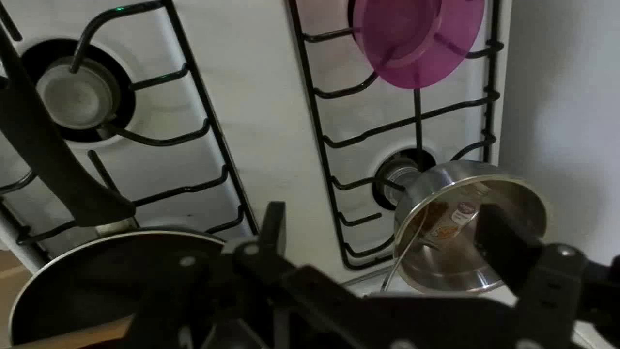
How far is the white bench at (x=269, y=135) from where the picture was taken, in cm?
Its depth is about 39.5 centimetres.
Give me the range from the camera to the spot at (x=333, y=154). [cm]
The camera is 43.0 centimetres from the spot at (x=333, y=154).
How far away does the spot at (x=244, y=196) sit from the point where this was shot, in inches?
Estimated at 16.8 inches.
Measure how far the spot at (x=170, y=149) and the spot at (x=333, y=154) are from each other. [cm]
Around 18.6 centimetres, point to point.
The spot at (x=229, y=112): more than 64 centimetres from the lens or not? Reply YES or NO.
NO
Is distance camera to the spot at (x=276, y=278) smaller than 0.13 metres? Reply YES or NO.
YES
